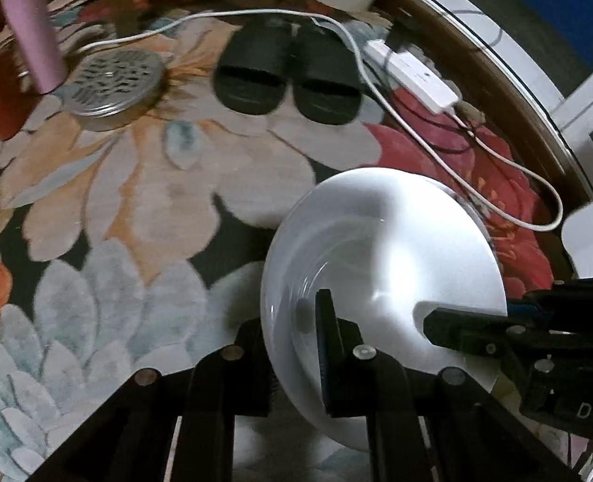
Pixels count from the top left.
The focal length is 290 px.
point (389, 199) compared to point (113, 387), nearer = point (389, 199)
true distance point (260, 102) to point (113, 387) (cm) = 34.0
farther from camera (point (415, 352) vs point (260, 102)) = point (260, 102)
point (192, 244) observed depth (cm) = 26.0
point (137, 106) ↔ point (192, 244) distance (cm) = 18.1
